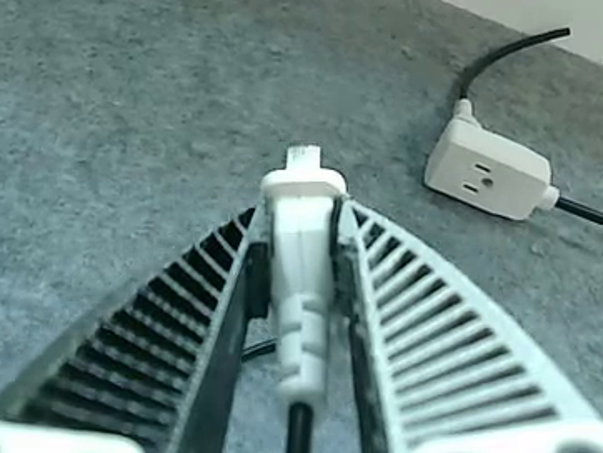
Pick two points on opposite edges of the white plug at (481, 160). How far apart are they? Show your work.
Actual size ~ 5.5 cm
Edge pixels: (440, 139), (555, 199)
Size in the image = sqrt((555 - 440)**2 + (199 - 139)**2) = 130 px
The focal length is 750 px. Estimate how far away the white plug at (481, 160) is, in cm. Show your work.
Depth = focal length * actual size / size in the image = 750 * 5.5 / 130 = 31.7 cm
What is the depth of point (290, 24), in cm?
41.6
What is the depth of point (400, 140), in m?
0.37
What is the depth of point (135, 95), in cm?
33.1
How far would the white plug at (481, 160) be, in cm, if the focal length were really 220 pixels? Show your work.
Depth = focal length * actual size / size in the image = 220 * 5.5 / 130 = 9.3 cm
